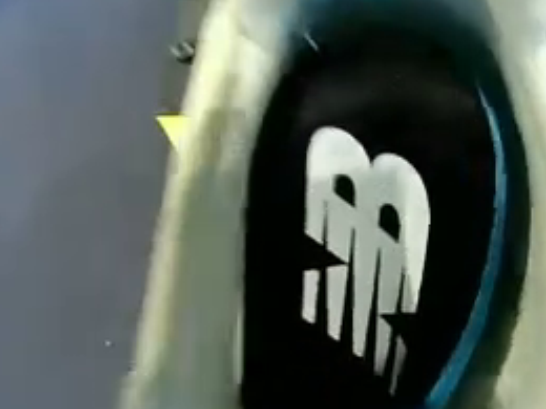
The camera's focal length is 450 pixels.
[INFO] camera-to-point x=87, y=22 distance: 19.9 cm
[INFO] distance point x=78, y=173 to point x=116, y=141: 2.1 cm
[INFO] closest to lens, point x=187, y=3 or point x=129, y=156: Point x=187, y=3
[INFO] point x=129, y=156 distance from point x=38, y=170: 5.0 cm
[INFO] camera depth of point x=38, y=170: 18.1 cm
